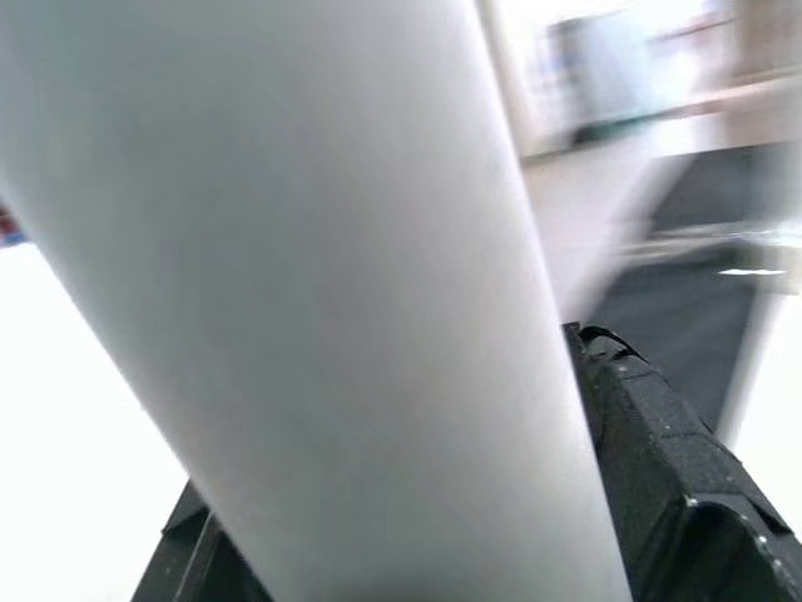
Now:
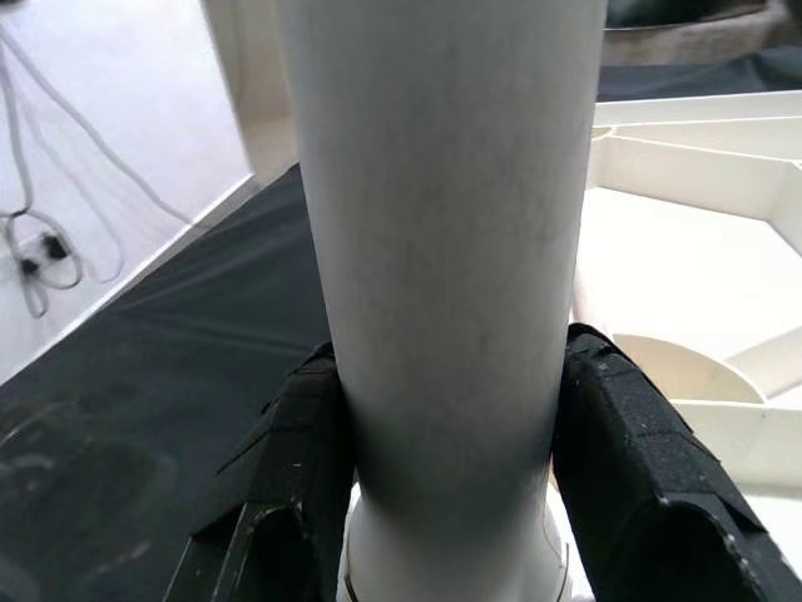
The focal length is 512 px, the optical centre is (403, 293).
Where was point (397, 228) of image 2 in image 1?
moved
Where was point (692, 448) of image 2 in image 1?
on the gripper
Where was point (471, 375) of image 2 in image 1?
moved
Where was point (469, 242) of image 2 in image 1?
moved
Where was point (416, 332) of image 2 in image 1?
moved
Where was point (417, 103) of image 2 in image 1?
moved
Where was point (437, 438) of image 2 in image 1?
moved
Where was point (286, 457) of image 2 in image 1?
on the gripper
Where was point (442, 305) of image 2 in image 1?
moved
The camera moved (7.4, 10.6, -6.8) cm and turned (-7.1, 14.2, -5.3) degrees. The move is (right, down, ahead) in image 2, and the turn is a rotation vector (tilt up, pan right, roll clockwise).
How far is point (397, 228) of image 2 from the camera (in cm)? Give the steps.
In image 1: it moved, so can't triangulate
Estimated depth: about 5.7 cm
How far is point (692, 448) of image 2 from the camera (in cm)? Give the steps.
In image 1: it moves with the camera, so can't triangulate
Estimated depth: about 6.4 cm
